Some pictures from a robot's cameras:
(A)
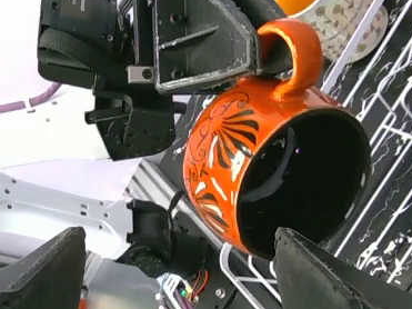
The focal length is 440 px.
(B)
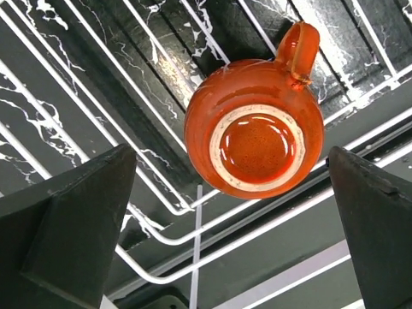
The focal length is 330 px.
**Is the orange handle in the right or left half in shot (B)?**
right

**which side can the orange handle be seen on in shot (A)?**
right

